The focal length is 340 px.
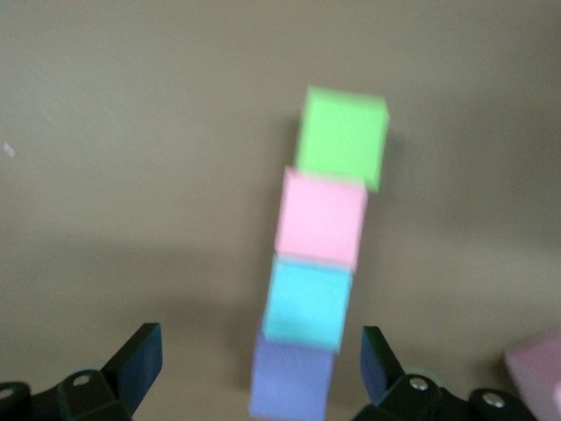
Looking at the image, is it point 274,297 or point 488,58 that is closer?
point 274,297

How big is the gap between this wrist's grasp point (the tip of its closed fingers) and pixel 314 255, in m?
0.100

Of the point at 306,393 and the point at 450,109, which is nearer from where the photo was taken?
the point at 306,393

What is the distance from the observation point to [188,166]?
0.311 m

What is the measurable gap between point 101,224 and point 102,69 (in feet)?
0.469

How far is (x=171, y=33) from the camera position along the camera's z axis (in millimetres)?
306

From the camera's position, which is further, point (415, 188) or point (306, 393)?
point (415, 188)

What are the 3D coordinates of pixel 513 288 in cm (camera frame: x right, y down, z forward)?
(20.8, 6.8, 30.4)

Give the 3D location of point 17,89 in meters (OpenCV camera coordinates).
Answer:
(-0.247, -0.116, 0.313)

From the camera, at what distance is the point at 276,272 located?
0.256m

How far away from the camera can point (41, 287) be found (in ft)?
1.045

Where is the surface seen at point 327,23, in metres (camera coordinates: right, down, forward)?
(0.039, -0.170, 0.301)

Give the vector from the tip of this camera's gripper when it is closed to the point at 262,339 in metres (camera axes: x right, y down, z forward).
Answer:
(-0.006, 0.034, 0.096)

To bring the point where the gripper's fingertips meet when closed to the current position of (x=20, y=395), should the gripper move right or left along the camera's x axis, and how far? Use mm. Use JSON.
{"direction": "left", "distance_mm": 64}

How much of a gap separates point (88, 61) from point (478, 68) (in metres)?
0.353

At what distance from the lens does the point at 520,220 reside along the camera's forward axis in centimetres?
30.2

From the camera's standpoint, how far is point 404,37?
30.0cm

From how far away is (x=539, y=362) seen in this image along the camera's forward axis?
0.915 feet

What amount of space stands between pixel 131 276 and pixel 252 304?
0.381ft

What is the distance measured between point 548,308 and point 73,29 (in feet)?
1.645

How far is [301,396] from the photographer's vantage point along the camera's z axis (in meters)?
0.260

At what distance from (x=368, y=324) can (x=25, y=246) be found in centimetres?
32.9

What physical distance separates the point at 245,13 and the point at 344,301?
0.862 ft

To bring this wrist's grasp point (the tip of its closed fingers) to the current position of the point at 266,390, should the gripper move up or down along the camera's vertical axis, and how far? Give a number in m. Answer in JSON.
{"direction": "down", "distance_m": 0.074}

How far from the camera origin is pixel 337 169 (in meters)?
0.242
